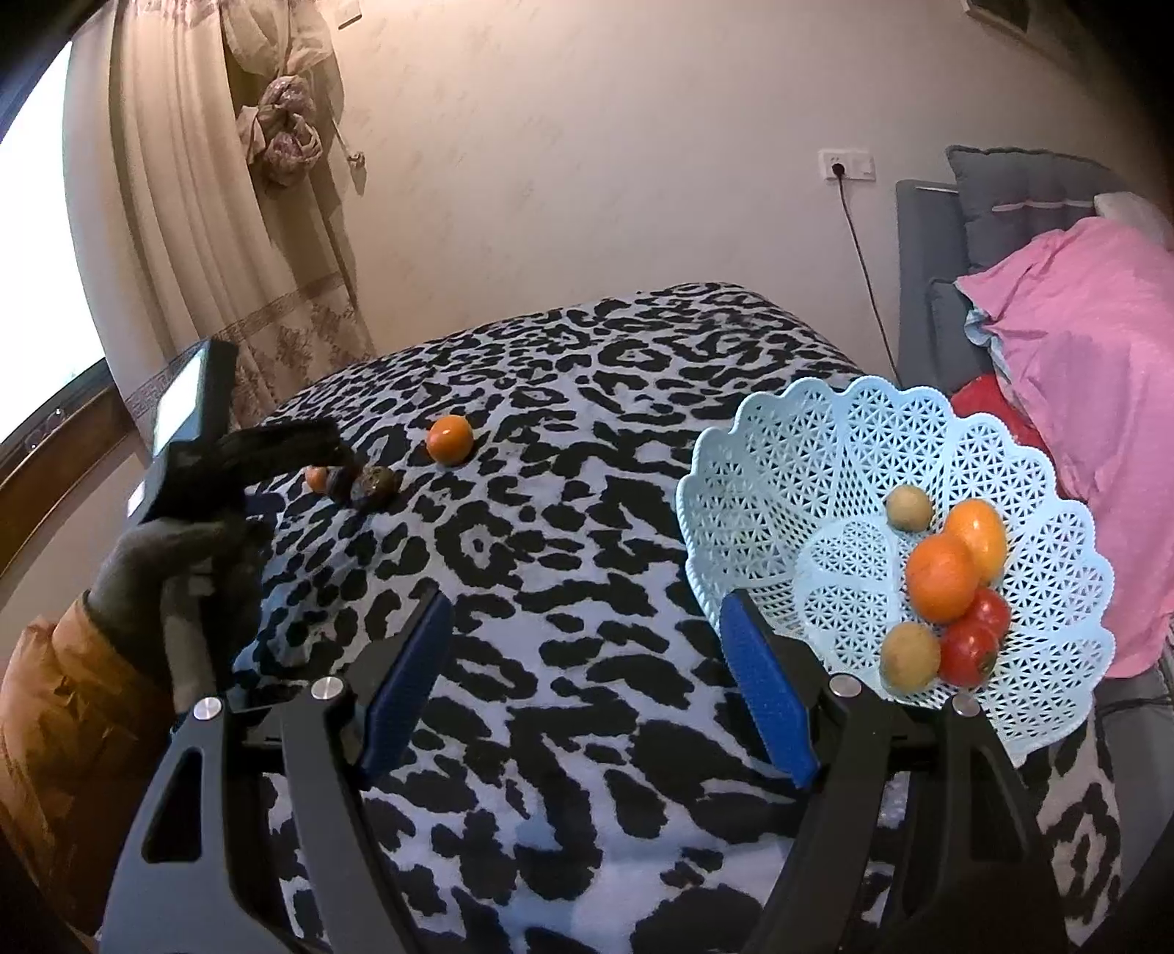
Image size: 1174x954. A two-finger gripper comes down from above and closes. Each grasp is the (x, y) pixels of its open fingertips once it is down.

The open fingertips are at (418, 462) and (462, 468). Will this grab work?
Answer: No

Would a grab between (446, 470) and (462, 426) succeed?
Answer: Yes

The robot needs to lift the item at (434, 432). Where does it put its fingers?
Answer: [[420, 464], [486, 432]]

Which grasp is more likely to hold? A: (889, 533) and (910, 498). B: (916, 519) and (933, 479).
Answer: A

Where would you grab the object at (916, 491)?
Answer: [[859, 497], [952, 539]]

